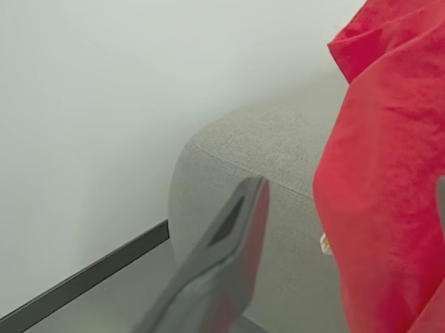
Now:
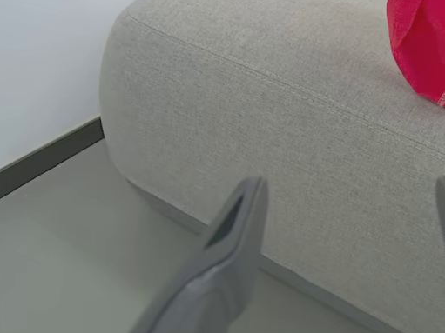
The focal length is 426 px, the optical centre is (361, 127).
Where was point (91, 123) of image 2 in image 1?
[161, 225]
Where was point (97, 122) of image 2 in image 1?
[165, 224]
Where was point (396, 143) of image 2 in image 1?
hidden
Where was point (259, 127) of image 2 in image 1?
[295, 238]
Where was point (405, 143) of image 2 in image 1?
hidden
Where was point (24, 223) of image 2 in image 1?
[101, 317]
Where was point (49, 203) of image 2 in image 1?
[122, 300]
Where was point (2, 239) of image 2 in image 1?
out of view
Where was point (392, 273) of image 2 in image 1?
out of view
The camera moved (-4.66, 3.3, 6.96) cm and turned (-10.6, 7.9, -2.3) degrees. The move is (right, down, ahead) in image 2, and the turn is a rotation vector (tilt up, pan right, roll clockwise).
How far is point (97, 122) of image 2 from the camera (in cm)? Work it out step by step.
In image 1: (165, 224)
Lens distortion: too large to triangulate
Depth ~ 73.9 cm
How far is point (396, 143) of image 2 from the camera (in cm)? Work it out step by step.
In image 1: hidden, so can't triangulate
Depth ~ 38.0 cm
